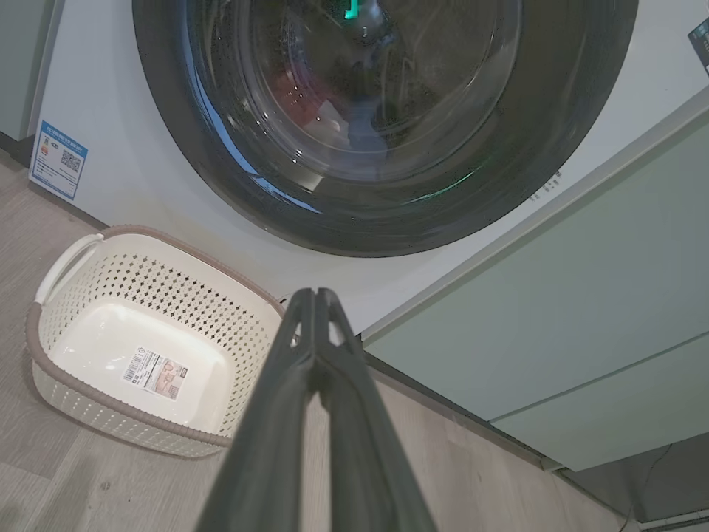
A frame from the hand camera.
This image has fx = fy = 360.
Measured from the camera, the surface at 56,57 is 0.394 metres away.
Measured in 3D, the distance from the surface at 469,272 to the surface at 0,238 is 0.703 metres.
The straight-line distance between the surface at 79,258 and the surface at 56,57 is 0.249 metres.
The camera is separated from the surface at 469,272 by 0.586 metres.
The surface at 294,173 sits 0.457 metres from the camera.
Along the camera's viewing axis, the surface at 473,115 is 0.422 metres out.
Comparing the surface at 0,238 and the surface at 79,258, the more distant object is the surface at 0,238.
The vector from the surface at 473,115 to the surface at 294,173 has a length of 0.223 metres.
